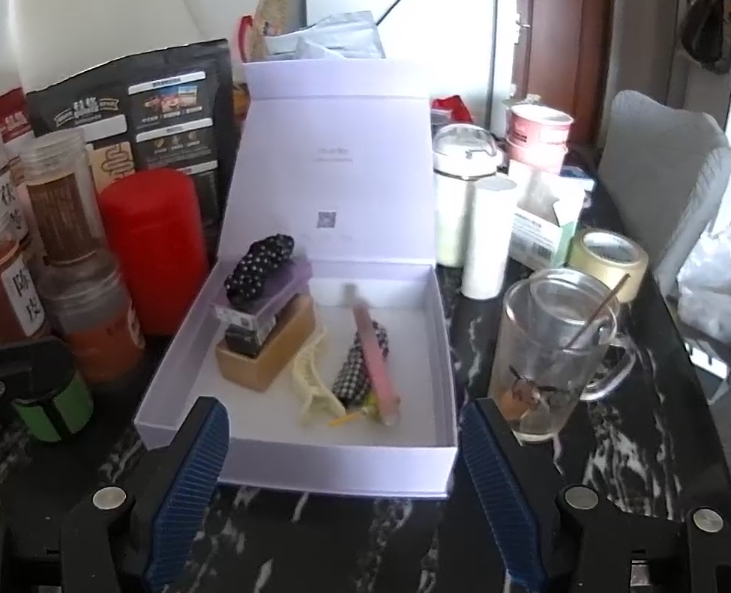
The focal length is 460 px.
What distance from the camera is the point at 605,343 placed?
28.2 cm

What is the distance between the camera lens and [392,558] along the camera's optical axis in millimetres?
270

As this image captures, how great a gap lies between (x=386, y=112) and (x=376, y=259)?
19.2 centimetres

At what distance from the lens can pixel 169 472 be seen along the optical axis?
0.269 ft

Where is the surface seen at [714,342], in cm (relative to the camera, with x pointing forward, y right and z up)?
(136.8, 131.6, -18.3)

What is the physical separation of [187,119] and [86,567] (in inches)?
19.07

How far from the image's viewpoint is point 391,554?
0.272 meters

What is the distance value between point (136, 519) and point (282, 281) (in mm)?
328

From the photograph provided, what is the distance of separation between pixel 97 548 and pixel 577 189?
55.8 cm

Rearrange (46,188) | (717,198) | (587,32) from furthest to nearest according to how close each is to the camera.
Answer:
(587,32) → (717,198) → (46,188)

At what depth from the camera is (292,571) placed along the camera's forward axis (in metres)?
0.260

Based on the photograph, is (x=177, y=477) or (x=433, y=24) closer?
(x=177, y=477)

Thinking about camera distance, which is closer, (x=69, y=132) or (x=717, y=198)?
(x=69, y=132)

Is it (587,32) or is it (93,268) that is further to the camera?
(587,32)

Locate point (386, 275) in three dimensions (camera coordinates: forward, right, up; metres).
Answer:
(0.463, 0.021, 0.021)

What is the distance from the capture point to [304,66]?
0.493 metres

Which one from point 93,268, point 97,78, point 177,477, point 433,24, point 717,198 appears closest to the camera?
point 177,477

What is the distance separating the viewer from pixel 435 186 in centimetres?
50.1

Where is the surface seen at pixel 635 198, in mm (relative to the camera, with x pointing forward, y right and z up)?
(727, 495, 175)

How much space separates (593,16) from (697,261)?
8.486ft

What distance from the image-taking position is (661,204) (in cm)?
61.9

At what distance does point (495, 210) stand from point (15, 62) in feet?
1.836

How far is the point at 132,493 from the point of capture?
0.075 metres
